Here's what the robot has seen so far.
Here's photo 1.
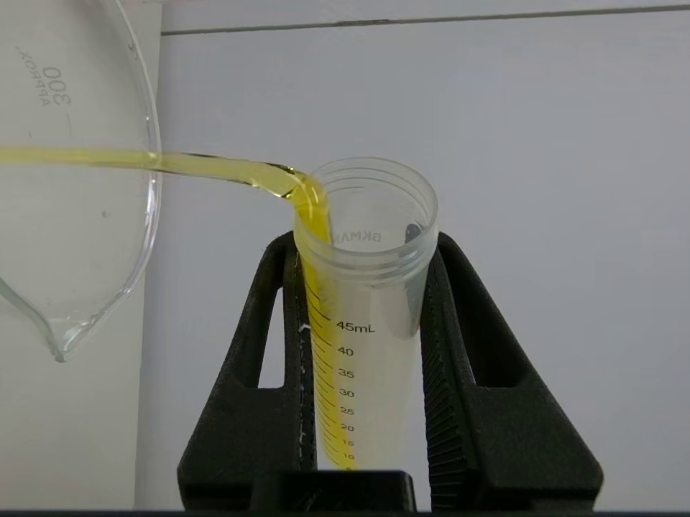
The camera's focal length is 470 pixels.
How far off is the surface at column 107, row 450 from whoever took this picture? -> Approximately 29.2 centimeters.
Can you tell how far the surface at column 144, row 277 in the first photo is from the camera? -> Approximately 35.2 centimeters.
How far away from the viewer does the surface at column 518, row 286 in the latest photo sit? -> Approximately 36.3 centimeters.
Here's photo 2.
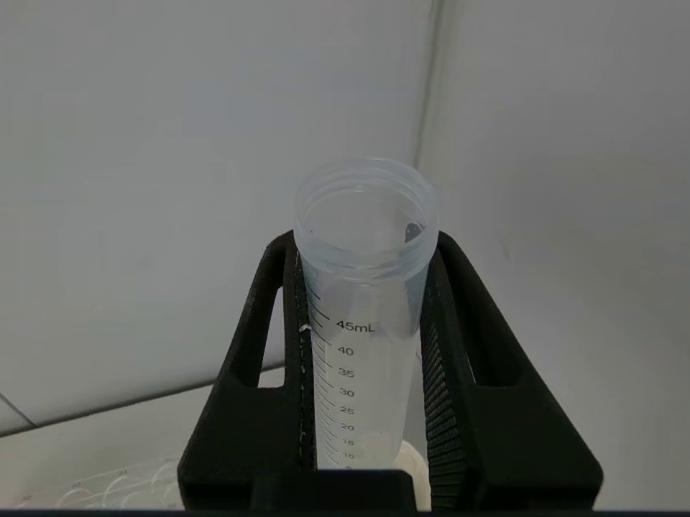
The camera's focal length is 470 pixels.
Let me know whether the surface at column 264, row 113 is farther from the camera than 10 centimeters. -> Yes.
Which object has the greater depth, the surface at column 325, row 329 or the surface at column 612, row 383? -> The surface at column 612, row 383.
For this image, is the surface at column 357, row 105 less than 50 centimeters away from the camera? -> Yes.
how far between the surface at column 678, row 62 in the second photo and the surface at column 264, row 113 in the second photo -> Approximately 22.8 centimeters.
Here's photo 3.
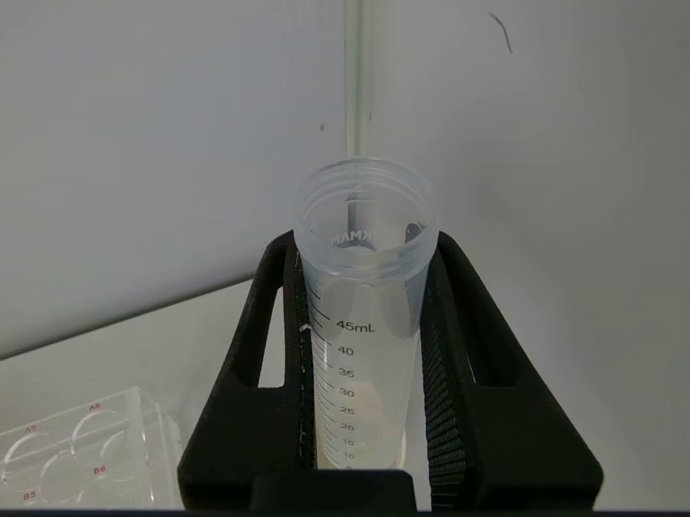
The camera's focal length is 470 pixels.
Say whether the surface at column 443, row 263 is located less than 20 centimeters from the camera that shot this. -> Yes.
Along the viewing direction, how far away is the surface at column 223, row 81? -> Approximately 27.5 centimeters.
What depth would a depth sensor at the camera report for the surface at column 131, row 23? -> Approximately 23.0 centimeters.
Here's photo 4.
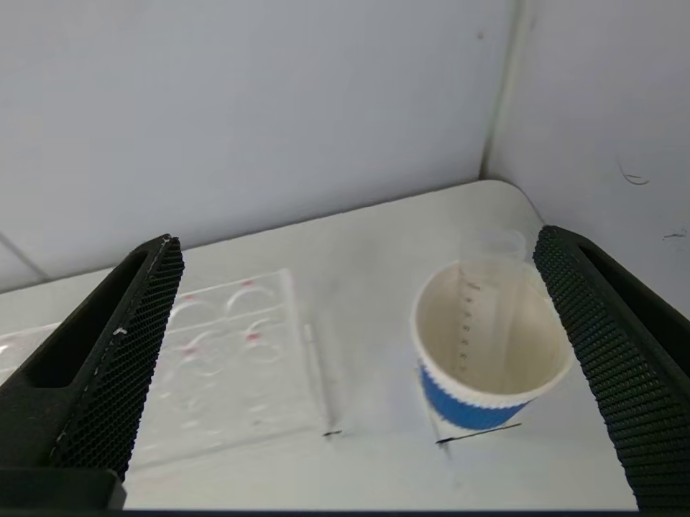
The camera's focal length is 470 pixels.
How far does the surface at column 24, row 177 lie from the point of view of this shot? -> Approximately 31.5 centimeters.
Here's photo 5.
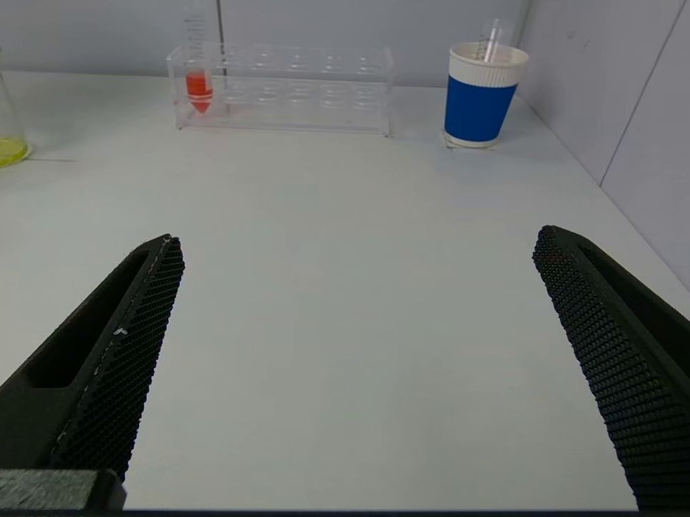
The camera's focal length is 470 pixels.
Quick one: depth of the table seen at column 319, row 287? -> Approximately 32.0 centimeters.
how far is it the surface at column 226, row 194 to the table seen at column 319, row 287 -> Approximately 14.5 centimeters.
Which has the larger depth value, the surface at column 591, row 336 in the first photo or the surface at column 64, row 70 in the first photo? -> The surface at column 591, row 336 in the first photo.
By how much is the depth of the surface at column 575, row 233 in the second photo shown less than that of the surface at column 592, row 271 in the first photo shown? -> 11.1 centimeters.
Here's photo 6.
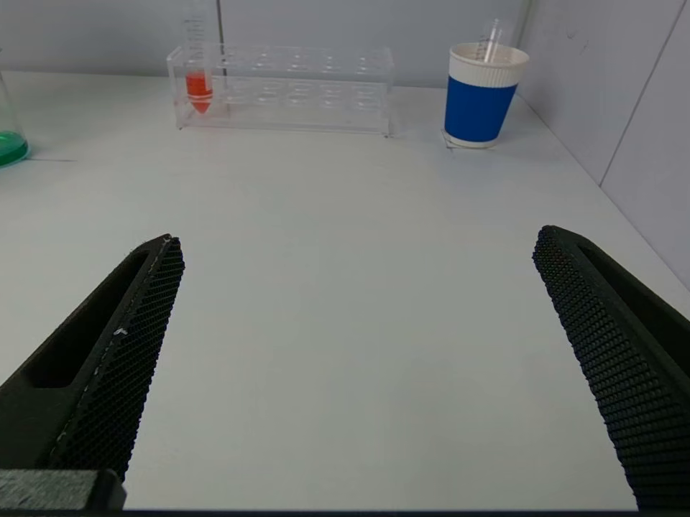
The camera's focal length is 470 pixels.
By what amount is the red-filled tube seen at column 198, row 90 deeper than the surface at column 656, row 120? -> Approximately 11.2 centimeters.
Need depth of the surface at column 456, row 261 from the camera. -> Approximately 35.3 centimeters.
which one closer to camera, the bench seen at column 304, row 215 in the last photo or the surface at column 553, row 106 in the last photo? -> The bench seen at column 304, row 215 in the last photo.
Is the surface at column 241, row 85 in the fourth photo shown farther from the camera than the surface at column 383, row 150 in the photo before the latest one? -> No.
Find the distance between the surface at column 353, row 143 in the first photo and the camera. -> Approximately 38.5 centimeters.
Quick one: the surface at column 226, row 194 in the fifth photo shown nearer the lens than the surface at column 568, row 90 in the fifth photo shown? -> Yes.
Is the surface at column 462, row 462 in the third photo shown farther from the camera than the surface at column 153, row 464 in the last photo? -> No.
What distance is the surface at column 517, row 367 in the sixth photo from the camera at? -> Approximately 27.6 centimeters.
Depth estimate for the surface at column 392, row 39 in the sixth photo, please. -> Approximately 64.5 centimeters.
